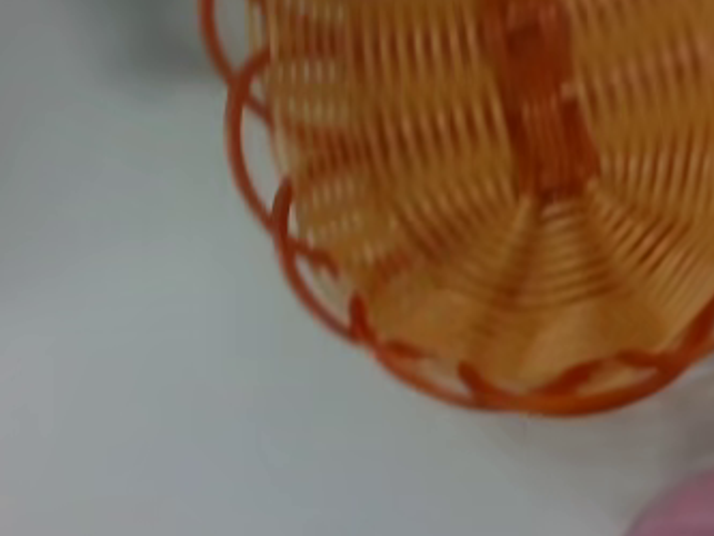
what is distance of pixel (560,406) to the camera Roughly 22.6 centimeters
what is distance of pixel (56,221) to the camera Roughly 31.4 centimeters
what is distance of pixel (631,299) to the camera Roughly 25.1 centimeters
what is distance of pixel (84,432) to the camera Roughly 29.7 centimeters
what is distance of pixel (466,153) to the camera Roughly 27.7 centimeters
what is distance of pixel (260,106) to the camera Roughly 26.5 centimeters
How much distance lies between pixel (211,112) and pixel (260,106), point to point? Roughly 4.8 centimeters
